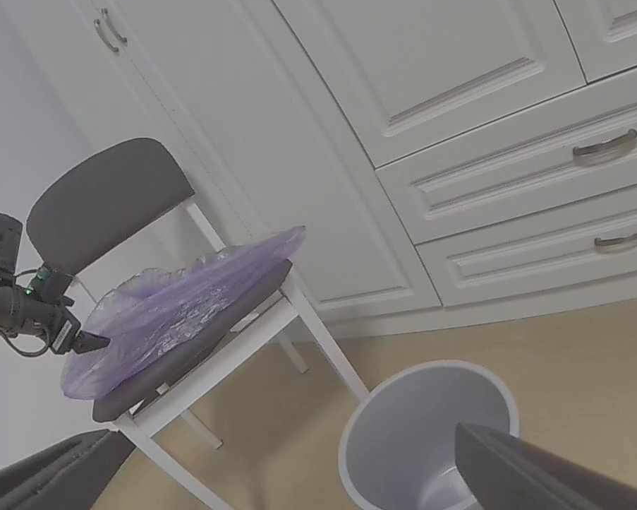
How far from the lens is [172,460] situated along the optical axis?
504mm

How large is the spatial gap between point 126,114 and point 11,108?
457mm

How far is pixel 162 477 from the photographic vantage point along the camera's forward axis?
0.911 meters

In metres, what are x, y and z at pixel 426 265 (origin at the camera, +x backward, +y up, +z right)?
(-0.790, -0.022, 0.236)

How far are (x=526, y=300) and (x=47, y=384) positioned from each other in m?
1.335

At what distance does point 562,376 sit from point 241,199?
797mm

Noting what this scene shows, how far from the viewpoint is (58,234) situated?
689 millimetres

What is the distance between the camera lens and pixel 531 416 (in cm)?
57.6

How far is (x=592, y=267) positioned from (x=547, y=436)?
32.6 cm

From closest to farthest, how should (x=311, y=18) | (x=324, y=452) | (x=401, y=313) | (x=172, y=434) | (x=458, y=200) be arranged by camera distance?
(x=311, y=18), (x=458, y=200), (x=324, y=452), (x=401, y=313), (x=172, y=434)

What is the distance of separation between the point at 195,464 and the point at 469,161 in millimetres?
1002

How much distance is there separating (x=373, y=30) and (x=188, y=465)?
1.132 m

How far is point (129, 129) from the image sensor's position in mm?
907

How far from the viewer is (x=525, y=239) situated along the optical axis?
661 mm

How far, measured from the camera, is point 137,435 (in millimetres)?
474

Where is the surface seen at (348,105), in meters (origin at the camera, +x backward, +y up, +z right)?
(-0.647, 0.273, 0.058)

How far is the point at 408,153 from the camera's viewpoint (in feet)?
2.153

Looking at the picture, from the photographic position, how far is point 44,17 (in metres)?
0.771

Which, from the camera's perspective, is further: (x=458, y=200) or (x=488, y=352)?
(x=488, y=352)

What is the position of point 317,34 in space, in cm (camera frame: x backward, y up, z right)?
(-58.6, 38.5, 0.4)

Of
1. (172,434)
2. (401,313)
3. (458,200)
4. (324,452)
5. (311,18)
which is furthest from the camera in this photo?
(172,434)

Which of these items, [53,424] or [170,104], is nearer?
[170,104]
